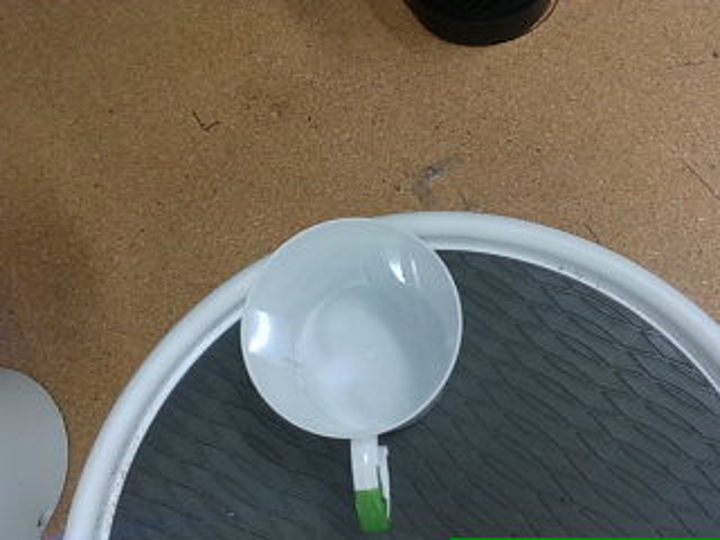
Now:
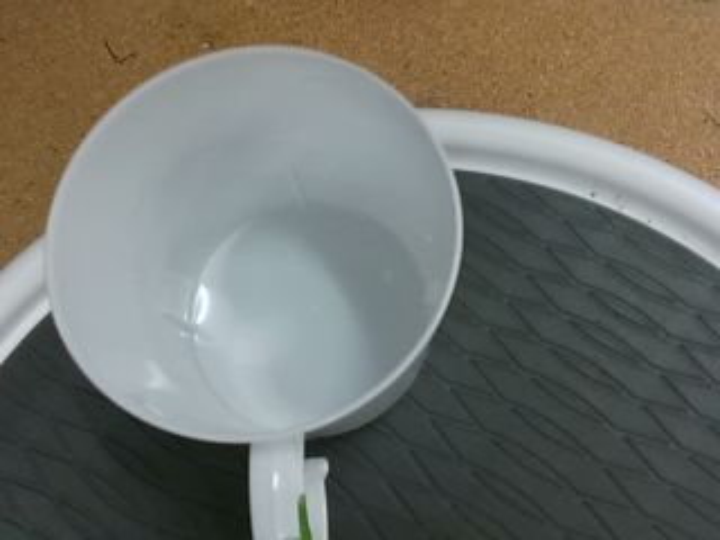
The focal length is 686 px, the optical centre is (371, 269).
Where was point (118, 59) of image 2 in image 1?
[205, 127]
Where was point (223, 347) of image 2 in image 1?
[318, 376]
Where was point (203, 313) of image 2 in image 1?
[303, 354]
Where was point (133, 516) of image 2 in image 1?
[264, 482]
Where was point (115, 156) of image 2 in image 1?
[268, 279]
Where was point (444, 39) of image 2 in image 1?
[467, 104]
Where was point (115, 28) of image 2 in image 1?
[201, 100]
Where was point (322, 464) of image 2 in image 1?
[384, 450]
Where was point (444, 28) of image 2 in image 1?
[467, 94]
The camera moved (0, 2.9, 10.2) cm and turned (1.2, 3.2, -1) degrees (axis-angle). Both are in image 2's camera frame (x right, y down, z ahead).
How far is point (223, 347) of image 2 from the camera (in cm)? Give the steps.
In image 1: (318, 376)
Lens distortion: small
Corrected for the turn = (318, 376) rotated by (-1.2, -3.2, 1) degrees = (277, 390)
Parallax in x = 277 − 223 = 54 px
Pixels from centre = 277 − 371 = -94 px
Depth = (focal length × move right − pixels from centre × move ahead) / parallax = (686 × 0 − (-94) × 10.2) / 54 = (0 − (-958.8)) / 54 = 958.8 / 54 = 17.8 cm
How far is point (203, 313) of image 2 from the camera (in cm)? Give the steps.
In image 1: (303, 354)
Lens distortion: small
Corrected for the turn = (303, 354) rotated by (-1.2, -3.2, 1) degrees = (262, 368)
Parallax in x = 262 − 203 = 59 px
Pixels from centre = 262 − 371 = -109 px
Depth = (focal length × move right − pixels from centre × move ahead) / parallax = (686 × 0 − (-109) × 10.2) / 59 = (0 − (-1111.8)) / 59 = 1111.8 / 59 = 18.8 cm
